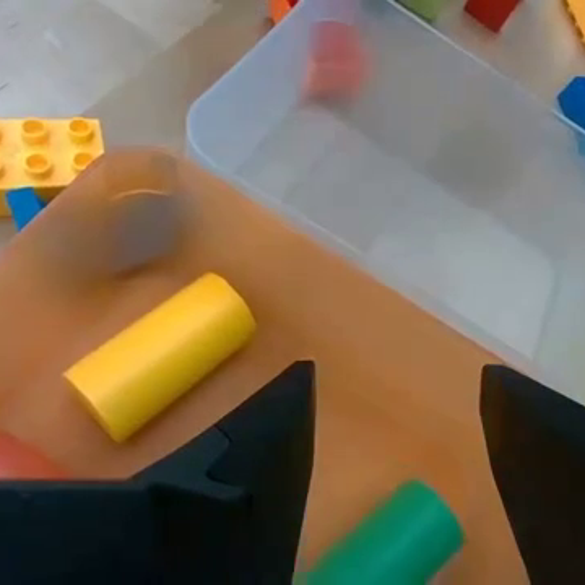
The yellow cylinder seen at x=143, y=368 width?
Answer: 29 mm
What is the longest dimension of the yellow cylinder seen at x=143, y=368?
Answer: 60 mm
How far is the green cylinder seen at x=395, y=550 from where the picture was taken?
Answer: 172 mm
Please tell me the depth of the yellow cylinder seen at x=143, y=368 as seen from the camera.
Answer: 170 mm
